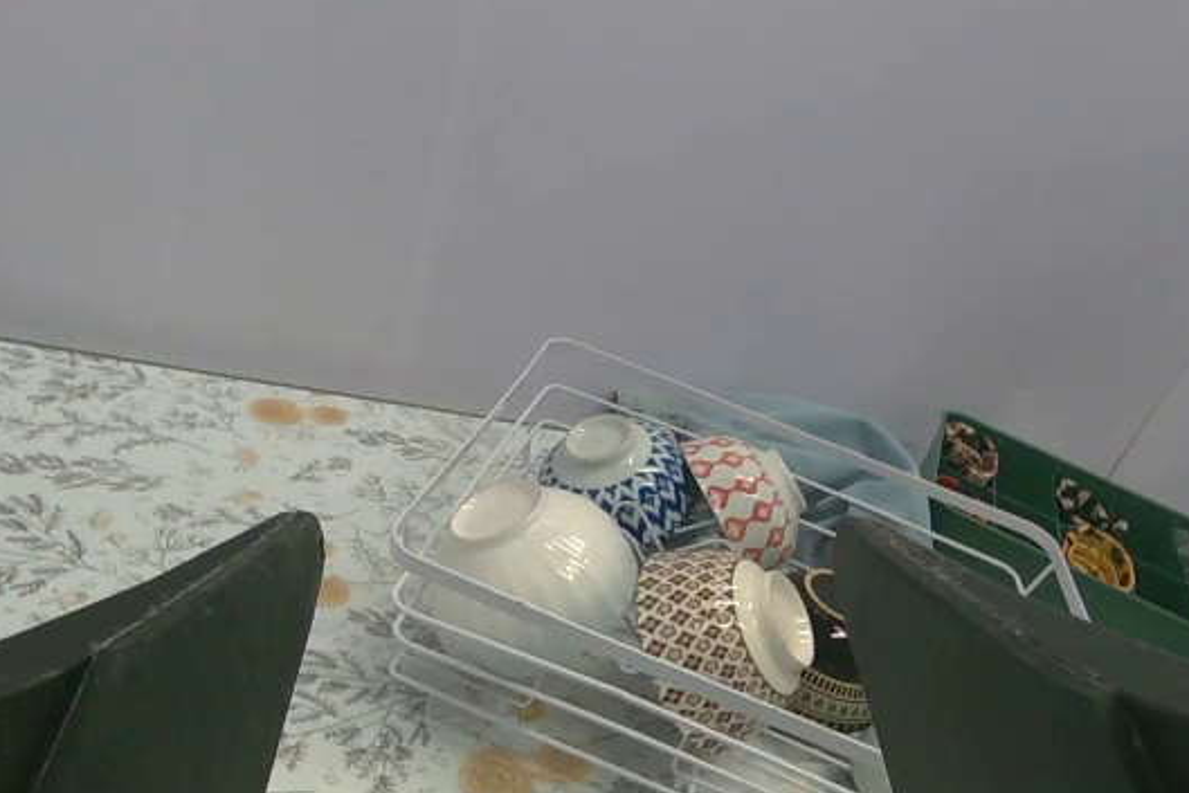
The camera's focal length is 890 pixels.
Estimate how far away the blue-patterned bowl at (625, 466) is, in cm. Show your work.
Real span ≈ 9.3 cm
Opposite edges: (568, 434), (686, 507)
Span in pixels = √((686 − 568)² + (507 − 434)²) = 139 px
Depth = focal length × real span / span in pixels = 890 × 9.3 / 139 = 59.5 cm
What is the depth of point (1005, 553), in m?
0.698
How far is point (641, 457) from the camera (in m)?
0.581
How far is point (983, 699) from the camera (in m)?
0.097
